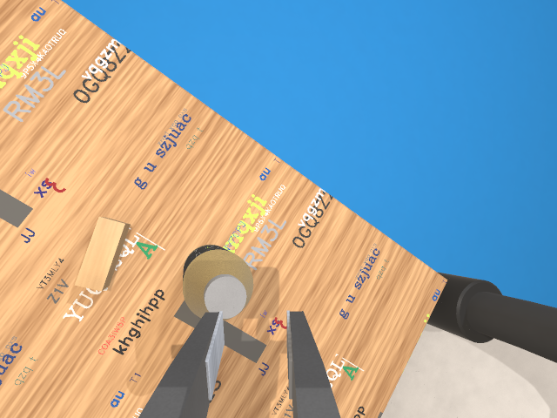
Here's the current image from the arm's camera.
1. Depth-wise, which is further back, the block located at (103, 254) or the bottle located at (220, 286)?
block
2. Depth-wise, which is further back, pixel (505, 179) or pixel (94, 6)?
pixel (505, 179)
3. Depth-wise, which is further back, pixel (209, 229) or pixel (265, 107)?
pixel (265, 107)
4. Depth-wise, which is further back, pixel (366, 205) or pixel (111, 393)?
pixel (366, 205)
